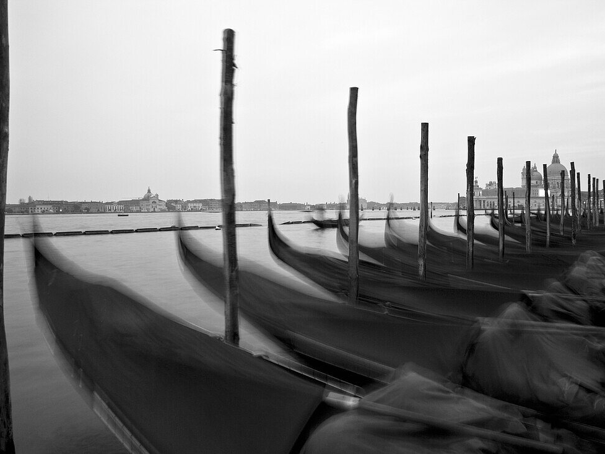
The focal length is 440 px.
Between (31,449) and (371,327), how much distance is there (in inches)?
99.0

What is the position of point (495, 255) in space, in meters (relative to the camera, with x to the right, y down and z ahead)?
(4.08, 0.60, 9.11)

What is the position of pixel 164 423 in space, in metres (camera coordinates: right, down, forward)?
(-0.67, 0.95, 2.15)

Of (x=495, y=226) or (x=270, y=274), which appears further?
(x=495, y=226)

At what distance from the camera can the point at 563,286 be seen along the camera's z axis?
4.56m

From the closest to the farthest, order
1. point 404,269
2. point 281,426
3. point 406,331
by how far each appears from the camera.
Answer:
point 281,426, point 406,331, point 404,269

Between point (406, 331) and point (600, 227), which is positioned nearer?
point (406, 331)

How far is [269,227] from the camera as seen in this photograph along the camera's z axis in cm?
744

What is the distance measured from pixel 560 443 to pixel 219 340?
6.15 ft

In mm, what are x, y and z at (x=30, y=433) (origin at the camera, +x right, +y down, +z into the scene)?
(-1973, 1499, 3244)

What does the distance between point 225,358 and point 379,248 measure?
20.3ft

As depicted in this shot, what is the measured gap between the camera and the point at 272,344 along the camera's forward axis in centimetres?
433

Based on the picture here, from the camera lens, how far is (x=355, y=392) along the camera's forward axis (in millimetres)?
3087

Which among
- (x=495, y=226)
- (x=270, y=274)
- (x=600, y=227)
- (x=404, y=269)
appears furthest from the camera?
(x=600, y=227)

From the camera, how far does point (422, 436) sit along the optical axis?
5.41 ft

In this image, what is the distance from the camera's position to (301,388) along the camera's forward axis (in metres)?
2.22

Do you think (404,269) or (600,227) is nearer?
(404,269)

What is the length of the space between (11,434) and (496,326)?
284cm

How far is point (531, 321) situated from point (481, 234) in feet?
32.2

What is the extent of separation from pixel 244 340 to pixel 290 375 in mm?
3171

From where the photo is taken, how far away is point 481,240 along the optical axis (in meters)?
11.5

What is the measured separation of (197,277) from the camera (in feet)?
18.2

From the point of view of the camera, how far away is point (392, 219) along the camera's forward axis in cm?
942
